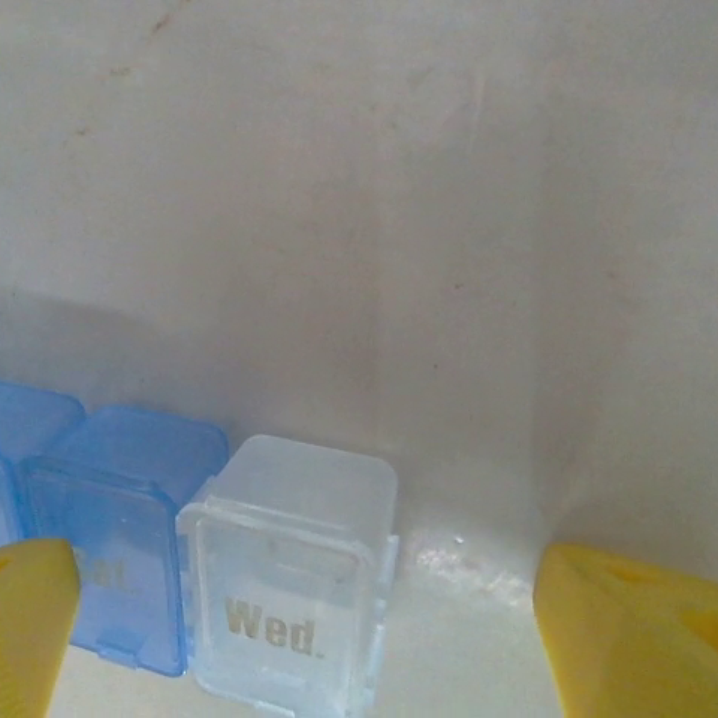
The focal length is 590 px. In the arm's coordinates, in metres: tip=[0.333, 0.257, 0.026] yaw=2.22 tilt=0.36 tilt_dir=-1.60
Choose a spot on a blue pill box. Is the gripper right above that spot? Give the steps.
Blue pill box: pixel (109, 489)
Going straight down, the gripper lands at: (306, 569)
Offset right in the image ≈ -0.028 m
Offset up in the image ≈ 0.015 m
Image right, in the arm's axes = (cos(yaw), sin(yaw)) = (cos(2.22), sin(2.22)) = (-0.605, 0.797)
Image up, in the arm's axes = (-sin(yaw), cos(yaw)) = (-0.797, -0.605)
Move = offset right * image right + offset up * image up = -0.028 * (-0.605, 0.797) + 0.015 * (-0.797, -0.605) = (0.005, -0.031) m
Target = tip + move = (0.333, 0.257) + (0.005, -0.031) = (0.338, 0.226) m
Length of the move = sqrt(0.005^2 + (-0.031)^2) = 0.031 m
Lined up (within 0.02 m)? 0.031 >= 0.02, so no
